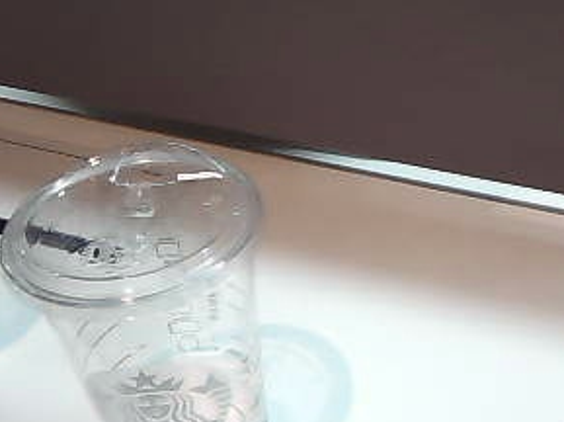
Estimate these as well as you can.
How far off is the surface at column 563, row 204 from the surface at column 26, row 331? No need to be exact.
Around 34 cm.
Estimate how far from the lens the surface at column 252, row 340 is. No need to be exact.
It's roughly 38 cm from the lens.
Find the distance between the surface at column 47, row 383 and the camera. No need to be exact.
I'd say 49 cm.
